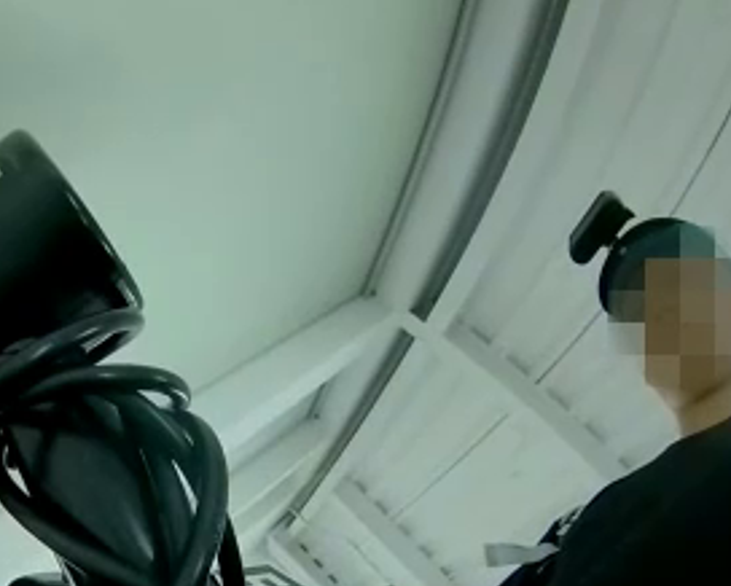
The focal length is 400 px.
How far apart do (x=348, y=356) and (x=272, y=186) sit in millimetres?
937

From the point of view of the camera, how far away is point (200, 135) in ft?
2.438

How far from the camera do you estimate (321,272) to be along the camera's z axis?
153.6 centimetres

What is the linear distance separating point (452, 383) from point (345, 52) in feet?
5.759

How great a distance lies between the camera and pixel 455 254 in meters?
1.941

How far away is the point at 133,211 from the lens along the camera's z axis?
678 mm

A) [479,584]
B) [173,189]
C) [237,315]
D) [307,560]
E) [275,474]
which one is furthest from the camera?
[307,560]

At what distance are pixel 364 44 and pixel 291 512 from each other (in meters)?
3.337

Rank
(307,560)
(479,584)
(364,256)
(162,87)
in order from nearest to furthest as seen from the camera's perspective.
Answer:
1. (162,87)
2. (364,256)
3. (479,584)
4. (307,560)

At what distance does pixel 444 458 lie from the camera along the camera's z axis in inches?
99.54

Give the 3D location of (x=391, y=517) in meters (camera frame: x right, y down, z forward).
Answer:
(0.298, 1.642, 2.927)

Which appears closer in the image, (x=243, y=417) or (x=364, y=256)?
(x=243, y=417)

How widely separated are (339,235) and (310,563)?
328.2 centimetres

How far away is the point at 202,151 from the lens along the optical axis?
76.9 cm

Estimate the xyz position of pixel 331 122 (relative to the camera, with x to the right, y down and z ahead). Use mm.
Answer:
(-64, -442, 1104)

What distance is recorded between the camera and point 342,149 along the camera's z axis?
121.8cm

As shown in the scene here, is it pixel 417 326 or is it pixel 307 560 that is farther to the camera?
pixel 307 560

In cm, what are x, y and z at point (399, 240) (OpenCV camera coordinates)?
(14.3, -22.0, 187.6)

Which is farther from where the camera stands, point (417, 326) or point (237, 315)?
point (417, 326)

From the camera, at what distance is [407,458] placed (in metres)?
2.678

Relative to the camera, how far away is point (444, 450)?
250.8 cm

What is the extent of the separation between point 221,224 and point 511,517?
7.994 feet

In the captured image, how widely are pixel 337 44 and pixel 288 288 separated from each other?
741 mm
